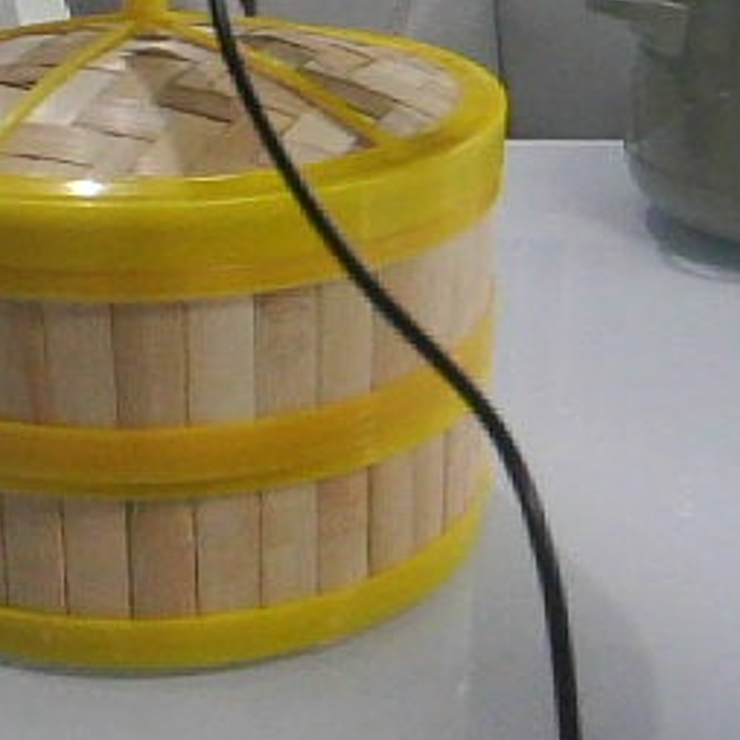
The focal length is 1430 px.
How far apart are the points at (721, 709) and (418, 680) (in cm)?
8.3
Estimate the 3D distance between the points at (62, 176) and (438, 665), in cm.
17.3
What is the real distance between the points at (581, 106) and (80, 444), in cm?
81.2
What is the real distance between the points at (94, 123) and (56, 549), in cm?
11.4
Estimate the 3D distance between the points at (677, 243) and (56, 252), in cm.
48.7
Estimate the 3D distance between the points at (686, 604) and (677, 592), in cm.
0.5
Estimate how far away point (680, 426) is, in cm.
55.5
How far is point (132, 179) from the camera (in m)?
0.361
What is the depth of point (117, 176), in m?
0.362
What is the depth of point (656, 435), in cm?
54.6
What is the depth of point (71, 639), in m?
0.397
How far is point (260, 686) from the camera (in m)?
0.404
